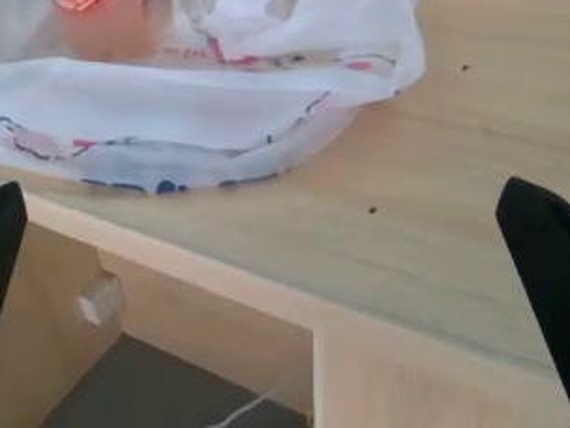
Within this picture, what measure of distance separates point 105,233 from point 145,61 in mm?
140

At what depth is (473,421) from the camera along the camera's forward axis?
0.211 m

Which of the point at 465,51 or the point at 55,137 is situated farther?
the point at 465,51

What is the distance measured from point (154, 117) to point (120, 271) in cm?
95.9

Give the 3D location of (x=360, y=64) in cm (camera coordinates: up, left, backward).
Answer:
(6.5, -3.2, -27.1)

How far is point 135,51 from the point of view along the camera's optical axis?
35.2 cm

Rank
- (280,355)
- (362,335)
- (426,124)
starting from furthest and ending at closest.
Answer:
(280,355)
(426,124)
(362,335)

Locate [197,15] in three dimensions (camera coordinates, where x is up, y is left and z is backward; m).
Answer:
(0.120, 0.053, -0.369)

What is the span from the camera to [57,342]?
112.3cm

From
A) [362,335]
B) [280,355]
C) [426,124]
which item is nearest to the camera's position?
[362,335]

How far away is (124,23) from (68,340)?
37.09 inches

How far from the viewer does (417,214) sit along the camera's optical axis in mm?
240

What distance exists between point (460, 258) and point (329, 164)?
2.86 inches

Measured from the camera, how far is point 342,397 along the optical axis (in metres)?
0.238

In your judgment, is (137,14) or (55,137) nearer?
(55,137)

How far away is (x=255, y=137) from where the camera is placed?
248 mm

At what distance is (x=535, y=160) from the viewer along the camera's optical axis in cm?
26.2

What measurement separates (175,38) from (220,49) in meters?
0.036

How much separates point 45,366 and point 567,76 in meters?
1.053

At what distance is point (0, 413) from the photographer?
104.1 centimetres

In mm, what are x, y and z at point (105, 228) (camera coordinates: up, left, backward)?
(-6, 74, -247)

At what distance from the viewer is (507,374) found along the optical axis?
0.190 metres

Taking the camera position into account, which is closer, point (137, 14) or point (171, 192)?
point (171, 192)
